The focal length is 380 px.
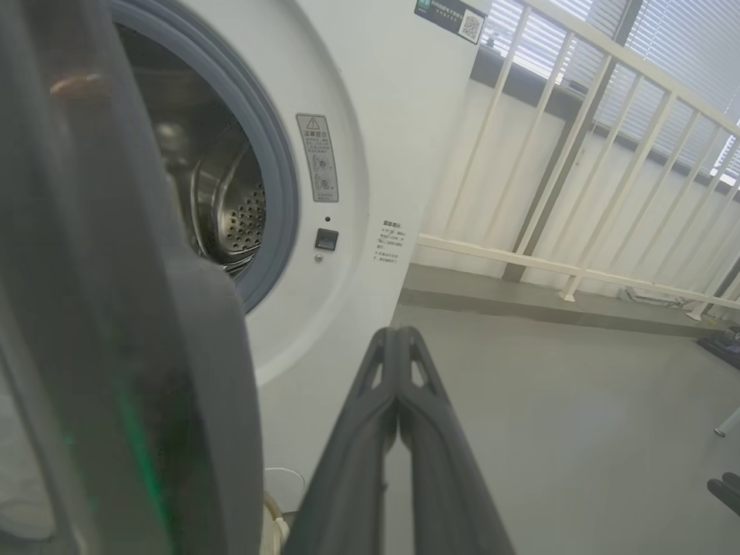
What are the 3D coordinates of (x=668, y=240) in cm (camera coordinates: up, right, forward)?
(16.2, 133.4, 157.4)

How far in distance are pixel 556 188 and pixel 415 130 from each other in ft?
4.061

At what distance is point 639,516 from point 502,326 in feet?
2.318

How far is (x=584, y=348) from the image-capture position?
4.430 ft

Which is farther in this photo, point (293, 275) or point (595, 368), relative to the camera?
point (595, 368)

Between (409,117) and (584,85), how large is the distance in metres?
1.231

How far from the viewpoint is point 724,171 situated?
4.795 feet

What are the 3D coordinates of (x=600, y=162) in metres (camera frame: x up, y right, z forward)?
(0.422, 0.843, 1.316)

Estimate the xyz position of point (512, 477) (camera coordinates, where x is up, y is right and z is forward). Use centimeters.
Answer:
(-40.0, 28.4, 74.5)

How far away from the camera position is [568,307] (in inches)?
59.02

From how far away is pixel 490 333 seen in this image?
4.200ft

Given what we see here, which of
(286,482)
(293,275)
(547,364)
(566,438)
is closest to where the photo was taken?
(293,275)

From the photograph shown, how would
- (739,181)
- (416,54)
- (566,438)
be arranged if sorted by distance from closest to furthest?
(416,54)
(566,438)
(739,181)

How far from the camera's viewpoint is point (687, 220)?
1.542 m

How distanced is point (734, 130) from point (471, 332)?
54.22 inches

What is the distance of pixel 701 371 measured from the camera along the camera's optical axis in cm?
141.0

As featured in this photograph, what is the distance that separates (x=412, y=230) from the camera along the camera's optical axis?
0.392 metres

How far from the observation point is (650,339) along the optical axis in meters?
1.578

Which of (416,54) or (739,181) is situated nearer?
(416,54)

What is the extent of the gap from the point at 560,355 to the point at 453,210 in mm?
626

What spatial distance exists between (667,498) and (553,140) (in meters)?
1.124

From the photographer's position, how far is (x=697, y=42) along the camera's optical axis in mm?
1231

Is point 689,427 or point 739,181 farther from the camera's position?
point 739,181
